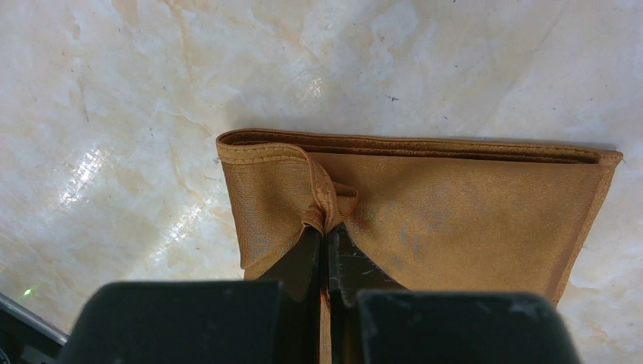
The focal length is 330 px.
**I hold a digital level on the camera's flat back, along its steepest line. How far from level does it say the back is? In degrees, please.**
29

